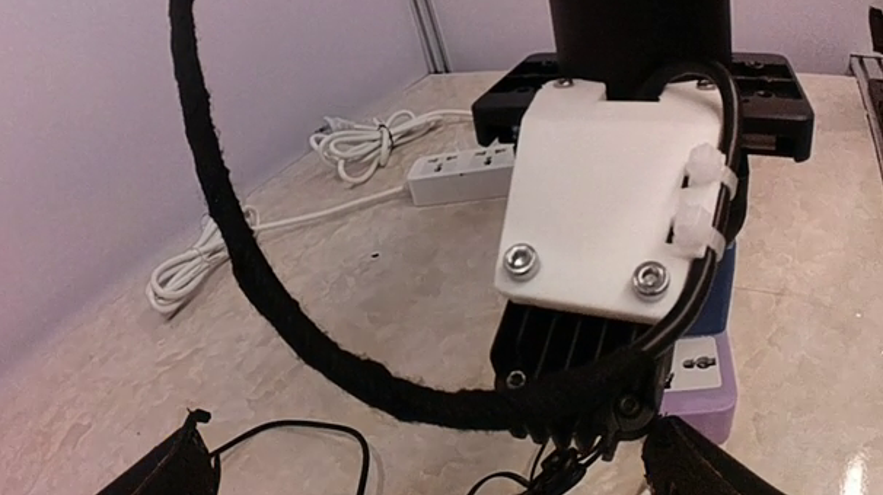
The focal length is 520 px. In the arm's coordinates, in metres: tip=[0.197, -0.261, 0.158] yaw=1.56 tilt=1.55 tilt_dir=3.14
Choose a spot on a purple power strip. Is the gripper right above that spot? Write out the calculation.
Purple power strip: pixel (700, 396)
Going straight down, the gripper lands at: (427, 456)
Error right in the picture ≈ 0.101 m
Error up in the picture ≈ 0.080 m
Picture right, in the arm's axes = (cos(yaw), sin(yaw)) = (cos(1.56), sin(1.56)) = (0.011, 1.000)
Picture up, in the arm's axes = (-sin(yaw), cos(yaw)) = (-1.000, 0.011)
Move = error right * picture right + error up * picture up = 0.101 * (0.011, 1.000) + 0.080 * (-1.000, 0.011) = (-0.079, 0.102) m
Target = tip + move = (0.197, -0.261) + (-0.079, 0.102) = (0.118, -0.159) m
Distance to move = sqrt((-0.079)^2 + 0.102^2) = 0.129 m
Lined up (within 0.02 m)? 0.129 >= 0.02, so no
